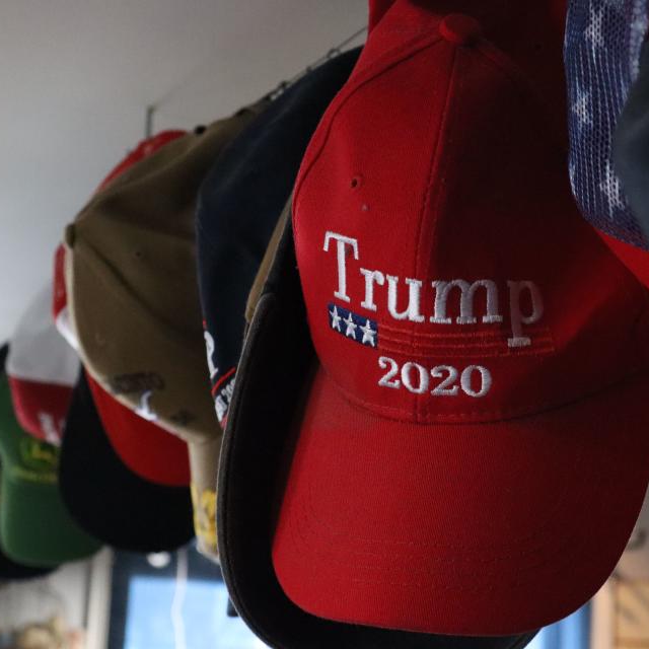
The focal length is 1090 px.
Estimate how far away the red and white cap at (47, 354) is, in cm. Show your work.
Opposite edges: (51, 287), (16, 416)
Physical span: about 15.7 cm
Apparent span = sqrt((51 - 16)^2 + (416 - 287)^2) = 134 px
Distance = focal length * physical span / apparent span = 1090 * 15.7 / 134 = 127.7 cm
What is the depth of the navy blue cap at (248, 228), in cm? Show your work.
Opposite edges: (357, 48), (219, 422)
Physical span: about 25.5 cm
Apparent span = sqrt((357 - 219)^2 + (422 - 48)^2) = 399 px
Distance = focal length * physical span / apparent span = 1090 * 25.5 / 399 = 69.7 cm
